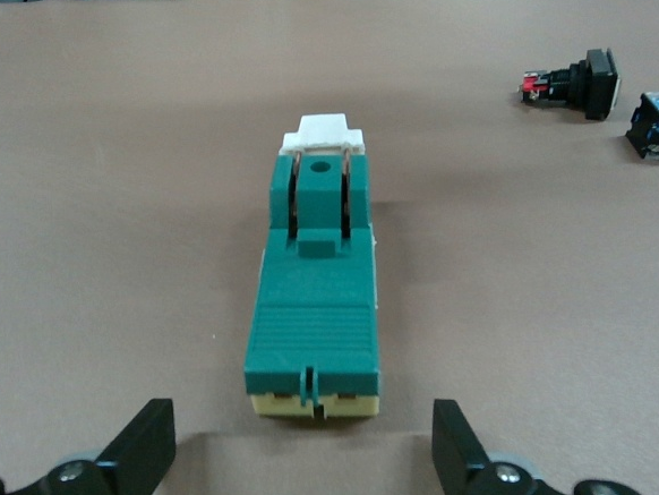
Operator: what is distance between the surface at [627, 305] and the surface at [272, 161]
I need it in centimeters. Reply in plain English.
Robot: Estimated: 20.9 cm.
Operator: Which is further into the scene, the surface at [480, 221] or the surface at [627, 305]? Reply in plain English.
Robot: Probably the surface at [480, 221].
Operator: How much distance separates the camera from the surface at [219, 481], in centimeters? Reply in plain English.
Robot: Approximately 13.8 cm.
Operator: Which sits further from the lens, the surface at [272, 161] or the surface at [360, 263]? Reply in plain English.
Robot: The farther one is the surface at [272, 161].
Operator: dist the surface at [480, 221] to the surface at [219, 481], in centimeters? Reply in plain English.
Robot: roughly 17.6 cm
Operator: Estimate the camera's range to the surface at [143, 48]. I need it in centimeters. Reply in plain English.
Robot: Roughly 46.4 cm.
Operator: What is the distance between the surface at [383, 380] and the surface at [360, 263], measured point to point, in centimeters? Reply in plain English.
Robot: Roughly 4.5 cm in a straight line.
